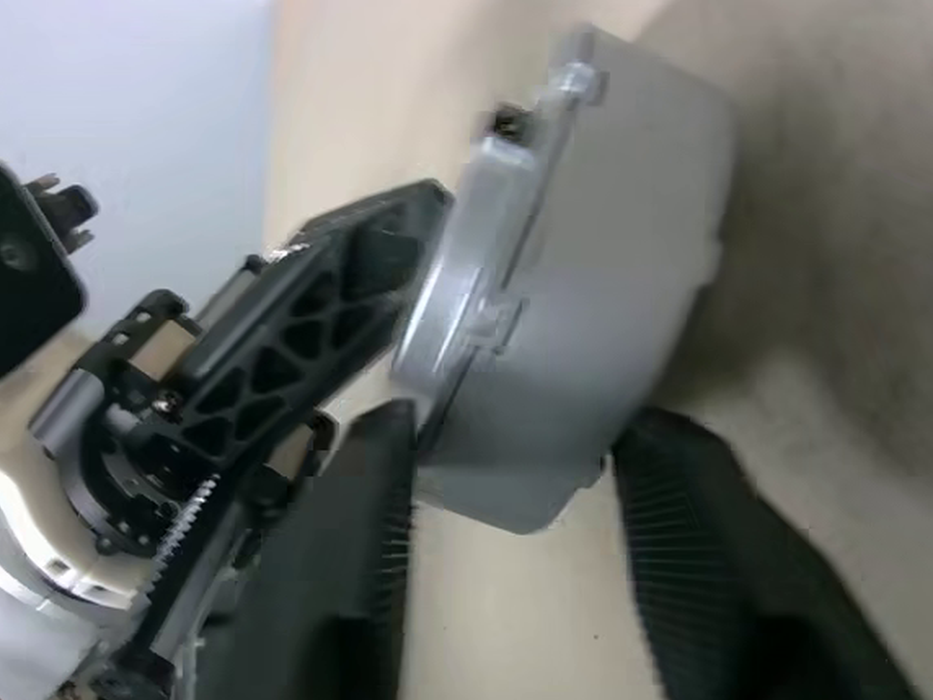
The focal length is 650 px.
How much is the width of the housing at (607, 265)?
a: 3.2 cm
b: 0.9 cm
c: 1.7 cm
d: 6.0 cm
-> a
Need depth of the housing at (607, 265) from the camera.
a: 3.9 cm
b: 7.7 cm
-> b
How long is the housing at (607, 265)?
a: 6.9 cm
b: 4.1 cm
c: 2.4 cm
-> a
